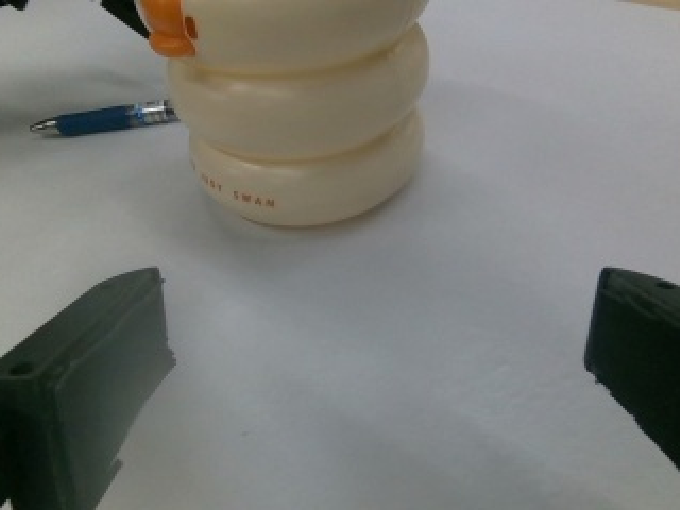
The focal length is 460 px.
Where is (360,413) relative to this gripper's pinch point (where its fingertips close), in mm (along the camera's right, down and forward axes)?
(-1, 37, 21)

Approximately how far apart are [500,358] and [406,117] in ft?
0.316

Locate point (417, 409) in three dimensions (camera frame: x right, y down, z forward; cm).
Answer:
(2.2, 4.5, 13.3)

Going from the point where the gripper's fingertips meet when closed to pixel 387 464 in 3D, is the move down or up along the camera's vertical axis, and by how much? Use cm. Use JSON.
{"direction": "down", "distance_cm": 4.8}

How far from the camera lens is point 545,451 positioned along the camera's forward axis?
123 mm

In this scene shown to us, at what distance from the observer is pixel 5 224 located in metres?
0.204

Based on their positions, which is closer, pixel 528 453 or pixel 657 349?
pixel 657 349

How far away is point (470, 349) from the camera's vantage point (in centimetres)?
14.6

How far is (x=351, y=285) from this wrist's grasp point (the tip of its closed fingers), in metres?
0.055

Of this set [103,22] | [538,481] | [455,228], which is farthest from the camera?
[103,22]

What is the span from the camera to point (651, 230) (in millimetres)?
177

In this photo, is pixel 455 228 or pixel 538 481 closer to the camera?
pixel 538 481

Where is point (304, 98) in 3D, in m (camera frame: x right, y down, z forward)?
(-0.011, -0.049, 0.145)

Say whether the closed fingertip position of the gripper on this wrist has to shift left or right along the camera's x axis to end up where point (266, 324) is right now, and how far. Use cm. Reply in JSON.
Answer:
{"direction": "left", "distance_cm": 3.2}

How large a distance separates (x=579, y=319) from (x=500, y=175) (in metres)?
0.079

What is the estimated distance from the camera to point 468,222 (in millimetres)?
186

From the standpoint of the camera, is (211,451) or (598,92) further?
(598,92)

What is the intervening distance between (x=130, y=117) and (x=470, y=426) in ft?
0.759

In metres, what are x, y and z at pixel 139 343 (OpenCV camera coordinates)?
(-0.035, 0.015, 0.079)

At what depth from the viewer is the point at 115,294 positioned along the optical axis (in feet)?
0.256

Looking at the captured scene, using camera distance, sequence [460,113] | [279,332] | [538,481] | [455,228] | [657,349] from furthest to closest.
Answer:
[460,113]
[455,228]
[279,332]
[538,481]
[657,349]

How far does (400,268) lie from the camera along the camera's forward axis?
0.563 feet

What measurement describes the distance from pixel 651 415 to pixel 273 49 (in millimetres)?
124

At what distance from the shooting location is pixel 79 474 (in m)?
0.062

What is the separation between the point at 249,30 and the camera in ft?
0.417

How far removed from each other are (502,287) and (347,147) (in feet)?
0.240
